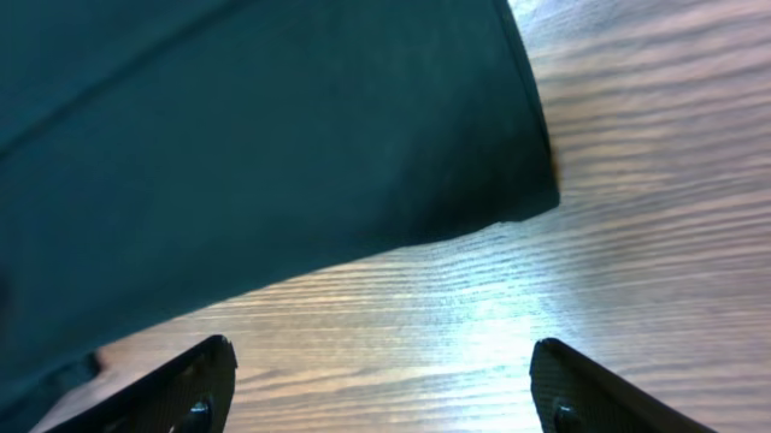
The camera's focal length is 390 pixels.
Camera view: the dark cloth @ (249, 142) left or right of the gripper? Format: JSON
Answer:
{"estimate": "left"}
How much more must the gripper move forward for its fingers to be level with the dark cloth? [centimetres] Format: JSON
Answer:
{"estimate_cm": 13.9}
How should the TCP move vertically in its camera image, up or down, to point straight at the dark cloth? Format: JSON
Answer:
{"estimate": "up"}
